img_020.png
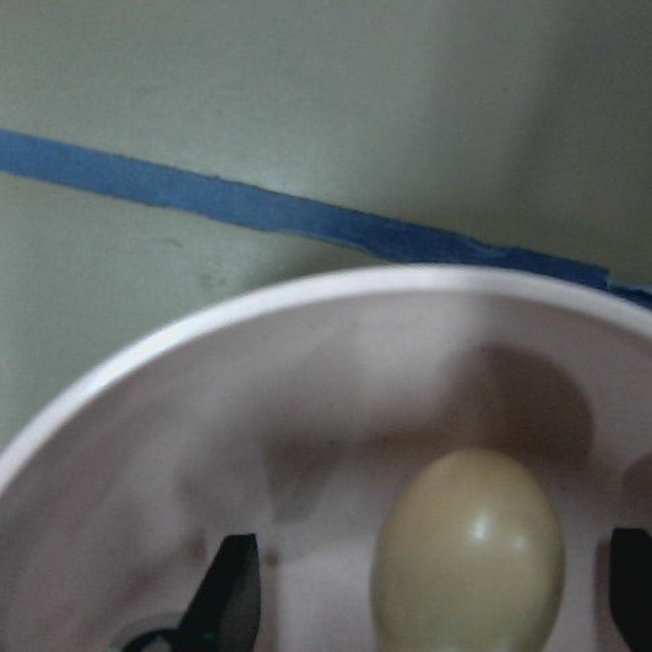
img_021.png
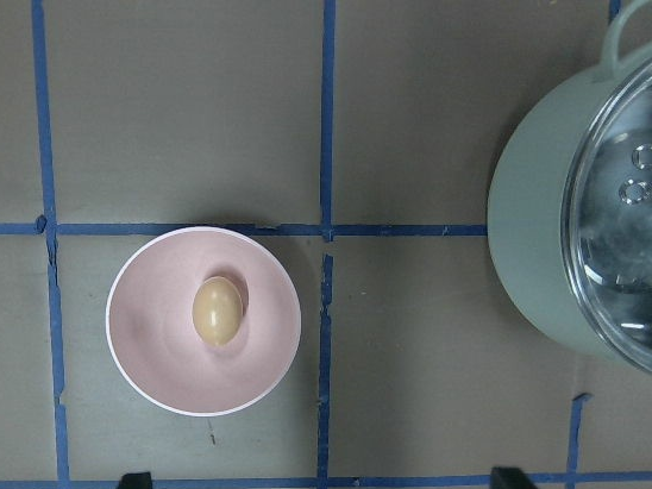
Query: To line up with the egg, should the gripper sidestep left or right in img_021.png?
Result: left
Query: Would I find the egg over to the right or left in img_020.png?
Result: right
